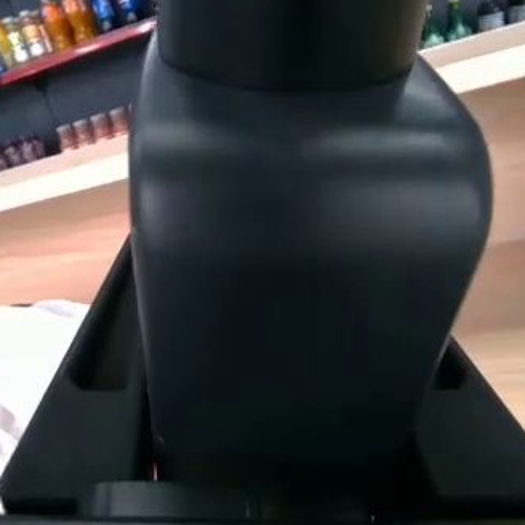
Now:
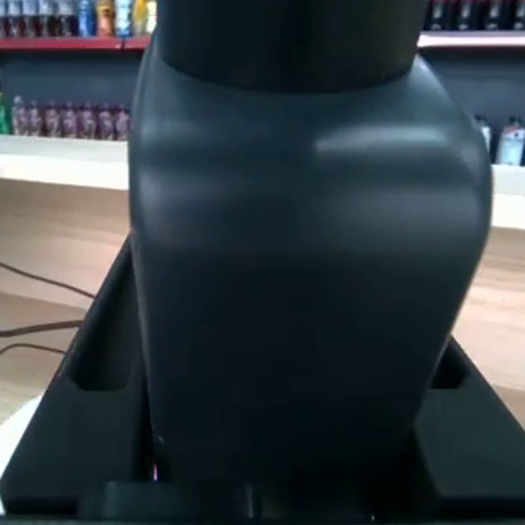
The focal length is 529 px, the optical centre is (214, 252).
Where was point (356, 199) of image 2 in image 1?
on the gripper
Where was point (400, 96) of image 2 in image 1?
on the gripper
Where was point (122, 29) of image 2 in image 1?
out of view
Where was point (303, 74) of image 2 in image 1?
on the gripper
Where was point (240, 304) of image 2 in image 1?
on the gripper
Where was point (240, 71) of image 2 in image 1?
on the gripper
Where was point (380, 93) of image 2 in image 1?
on the gripper
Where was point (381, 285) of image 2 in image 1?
on the gripper
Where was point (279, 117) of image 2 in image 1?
on the gripper
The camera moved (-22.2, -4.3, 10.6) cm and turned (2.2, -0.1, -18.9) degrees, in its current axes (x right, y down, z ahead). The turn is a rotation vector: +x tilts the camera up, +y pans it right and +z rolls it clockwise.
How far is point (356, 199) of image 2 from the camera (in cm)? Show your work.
In image 1: it moves with the camera, so can't triangulate
Estimated depth ≈ 5.1 cm
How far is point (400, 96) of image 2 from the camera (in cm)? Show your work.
In image 1: it moves with the camera, so can't triangulate
Estimated depth ≈ 5.5 cm
